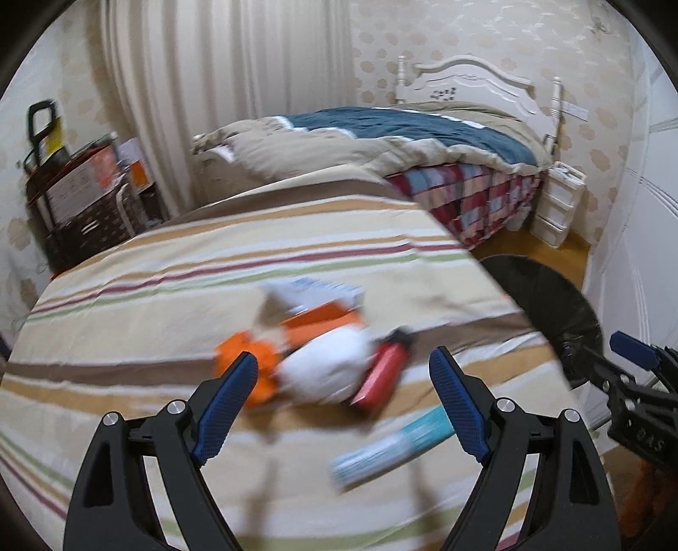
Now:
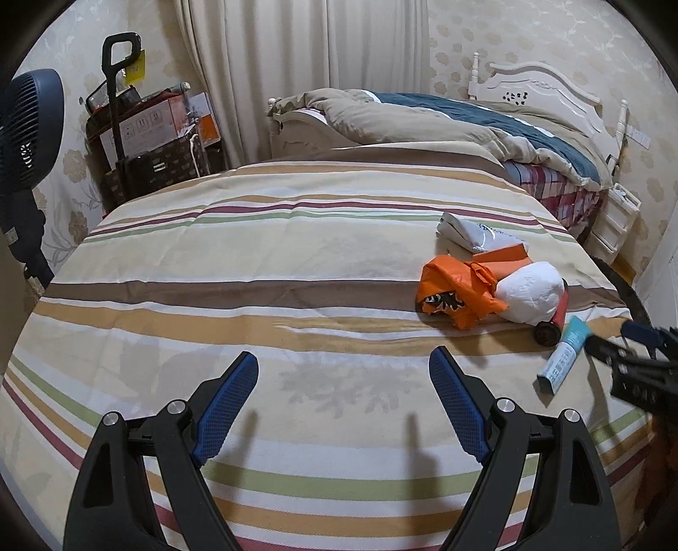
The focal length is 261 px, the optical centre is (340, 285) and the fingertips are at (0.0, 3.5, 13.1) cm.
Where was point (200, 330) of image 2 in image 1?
[90, 405]
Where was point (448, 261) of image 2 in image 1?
[236, 341]
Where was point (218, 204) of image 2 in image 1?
[111, 283]
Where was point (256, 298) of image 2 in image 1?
[119, 378]
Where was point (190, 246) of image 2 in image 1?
[88, 329]
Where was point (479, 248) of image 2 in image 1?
[293, 310]
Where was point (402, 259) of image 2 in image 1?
[219, 333]
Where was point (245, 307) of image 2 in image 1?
[113, 386]
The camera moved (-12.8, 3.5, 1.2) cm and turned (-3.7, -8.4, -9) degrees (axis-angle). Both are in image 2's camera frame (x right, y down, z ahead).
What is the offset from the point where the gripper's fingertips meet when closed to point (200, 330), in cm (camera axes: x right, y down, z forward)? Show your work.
Match in image 1: (90, 405)
Lens distortion: too large to triangulate
Estimated depth: about 16.6 cm
Right of the camera: about -10.1 cm
Down from the camera: about 3.3 cm
From the fingertips = (right, down, depth) - fingertips = (-10.1, 3.3, 16.6) - (0.0, 3.5, 13.1) = (-10.1, -0.2, 3.5) cm
Between the fingers? no
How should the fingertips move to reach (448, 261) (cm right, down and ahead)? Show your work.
Match in image 1: (236, 341)
Lens distortion: too large to triangulate
Estimated depth: about 16.6 cm
Right of the camera: about 7.3 cm
Down from the camera: about -1.6 cm
From the fingertips = (right, down, depth) - fingertips = (7.3, -1.6, 16.6) - (0.0, 3.5, 13.1) = (7.3, -5.1, 3.5) cm
Between the fingers? no
